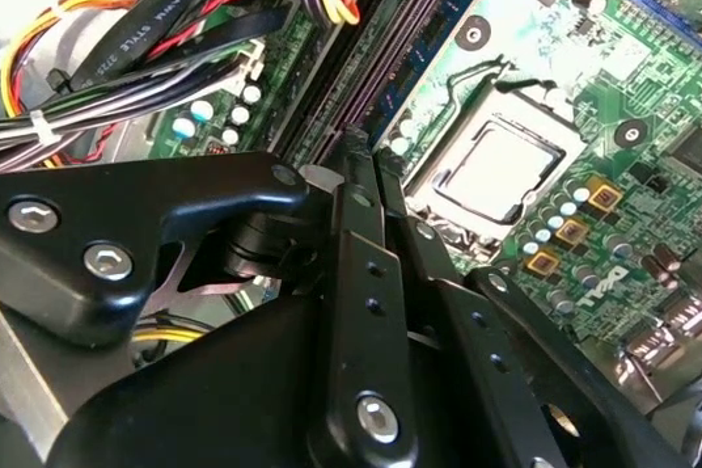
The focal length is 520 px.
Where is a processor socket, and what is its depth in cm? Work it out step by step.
Position in the image: (508, 147)
Edges: (448, 220), (545, 105)
Span in the image = √((545 - 448)² + (220 - 105)²) = 150 px
Real span ≈ 5.5 cm
Distance from the camera = focal length · real span / span in the image = 520 · 5.5 / 150 = 19.1 cm
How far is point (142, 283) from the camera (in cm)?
7.1
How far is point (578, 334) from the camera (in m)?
0.249
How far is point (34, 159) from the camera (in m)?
0.133
